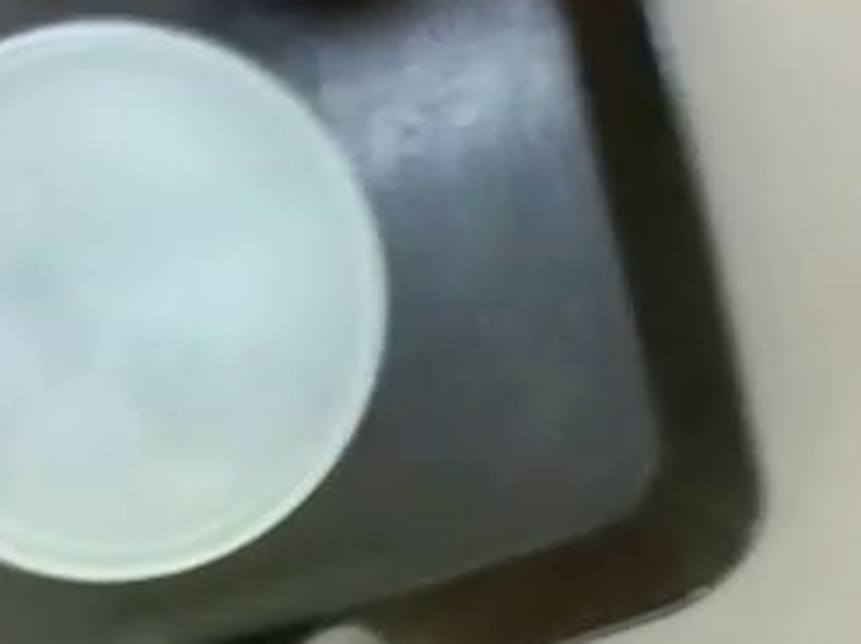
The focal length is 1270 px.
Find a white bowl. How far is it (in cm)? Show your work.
Pixel: (106, 267)
Endpoints: (105, 22), (105, 579)
Span in the image = 579 - 22 = 557 px
Actual span ≈ 13.2 cm
Distance = focal length × actual span / span in the image = 1270 × 13.2 / 557 = 30.1 cm
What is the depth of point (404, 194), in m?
0.302
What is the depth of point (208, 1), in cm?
28.7
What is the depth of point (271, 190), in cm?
29.6
